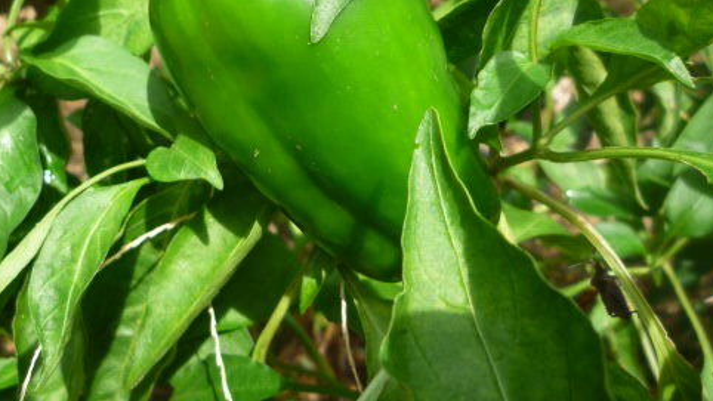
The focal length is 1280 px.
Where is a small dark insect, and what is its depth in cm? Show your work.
Position in the image: (610, 292)
Endpoints: (593, 261), (626, 318)
Apparent size = √((626 - 593)² + (318 - 261)²) = 66 px
Physical size ≈ 1.8 cm
Depth = focal length · physical size / apparent size = 1280 · 1.8 / 66 = 34.9 cm
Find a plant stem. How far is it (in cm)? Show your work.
Position in the image: (616, 267)
Endpoints: (512, 178), (679, 358)
Apparent size = √((679 - 512)² + (358 - 178)²) = 246 px
Physical size ≈ 6.5 cm
Depth = focal length · physical size / apparent size = 1280 · 6.5 / 246 = 33.8 cm
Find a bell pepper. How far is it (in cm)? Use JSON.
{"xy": [306, 86], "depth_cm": 31.9}
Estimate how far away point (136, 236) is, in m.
0.363
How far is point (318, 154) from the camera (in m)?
0.325
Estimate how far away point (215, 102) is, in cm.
33.0
